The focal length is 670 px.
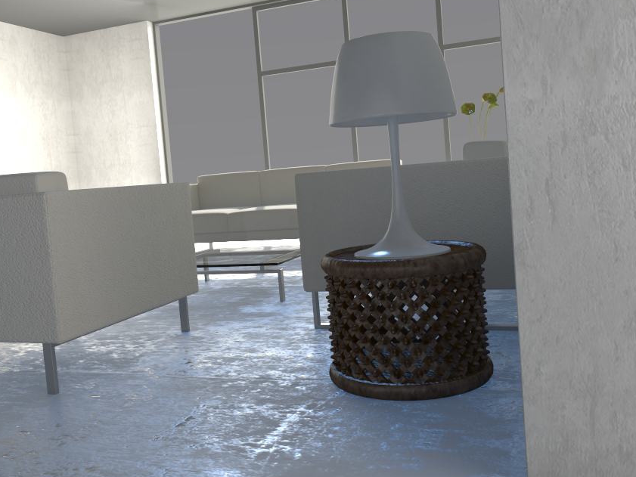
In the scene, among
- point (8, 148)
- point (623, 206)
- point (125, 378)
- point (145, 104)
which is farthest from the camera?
point (145, 104)

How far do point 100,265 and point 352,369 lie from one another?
2.85 ft

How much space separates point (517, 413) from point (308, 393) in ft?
1.77

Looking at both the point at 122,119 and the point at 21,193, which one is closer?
the point at 21,193

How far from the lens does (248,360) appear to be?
2172mm

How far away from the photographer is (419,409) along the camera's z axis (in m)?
1.63

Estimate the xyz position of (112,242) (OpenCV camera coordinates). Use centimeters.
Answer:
(-66, 1, 214)

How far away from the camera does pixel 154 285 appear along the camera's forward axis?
92.9 inches

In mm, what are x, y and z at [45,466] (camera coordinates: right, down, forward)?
(-589, 492, 1445)

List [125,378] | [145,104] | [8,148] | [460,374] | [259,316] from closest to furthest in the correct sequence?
[460,374], [125,378], [259,316], [8,148], [145,104]

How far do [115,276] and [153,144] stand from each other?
5809 millimetres

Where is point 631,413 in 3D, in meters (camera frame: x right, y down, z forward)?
(0.51, 0.29, 1.13)

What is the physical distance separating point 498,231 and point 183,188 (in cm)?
117

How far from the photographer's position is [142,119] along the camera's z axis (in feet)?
25.3

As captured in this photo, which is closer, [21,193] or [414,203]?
[21,193]

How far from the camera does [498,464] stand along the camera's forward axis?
131cm

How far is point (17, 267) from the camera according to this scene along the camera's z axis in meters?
1.93

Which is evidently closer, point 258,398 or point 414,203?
point 258,398

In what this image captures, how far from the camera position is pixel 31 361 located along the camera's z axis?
2365 mm

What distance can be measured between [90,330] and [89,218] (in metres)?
0.34

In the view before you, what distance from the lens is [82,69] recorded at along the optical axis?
791 cm

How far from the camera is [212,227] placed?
485 centimetres

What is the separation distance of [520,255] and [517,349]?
39.8 inches
